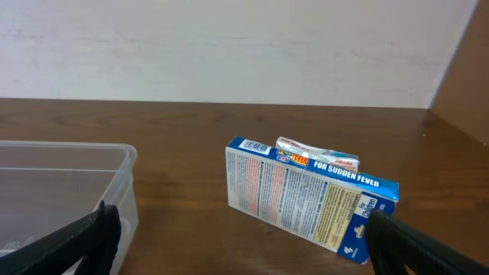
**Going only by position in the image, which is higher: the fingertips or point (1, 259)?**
The fingertips.

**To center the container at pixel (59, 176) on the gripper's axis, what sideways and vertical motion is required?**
Left: 26.5 cm, down: 12.9 cm.

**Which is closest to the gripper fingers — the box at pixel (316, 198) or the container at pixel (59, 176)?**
The box.

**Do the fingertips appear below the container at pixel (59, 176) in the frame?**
Yes.

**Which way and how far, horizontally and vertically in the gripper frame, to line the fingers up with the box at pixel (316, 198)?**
Right: 7.3 cm, down: 8.6 cm.

